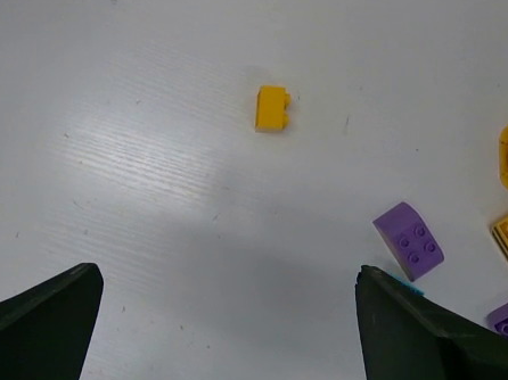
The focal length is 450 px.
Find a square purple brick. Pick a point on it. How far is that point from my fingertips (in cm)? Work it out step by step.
Where the fingertips would meet: pixel (218, 276), depth ≈ 14.9 cm
Square purple brick: pixel (402, 228), depth ≈ 36.4 cm
Forward = object depth − fingertip depth = 36.4 − 14.9 = 21.5 cm
Right of the fingertips ≈ 14.1 cm
Down from the fingertips ≈ -1.5 cm
Distance = √(forward² + right² + down²) = √(21.5² + 14.1² + (-1.5)²) = 25.8 cm
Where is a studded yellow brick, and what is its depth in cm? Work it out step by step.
Pixel: (273, 99)
Edges: (271, 131), (275, 87)
Apparent span = √((275 − 271)² + (131 − 87)²) = 44 px
Real span ≈ 3.4 cm
Depth = focal length × real span / apparent span = 450 × 3.4 / 44 = 34.8 cm
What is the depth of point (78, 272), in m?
0.136
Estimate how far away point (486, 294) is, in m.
0.390
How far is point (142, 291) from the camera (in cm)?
37.7
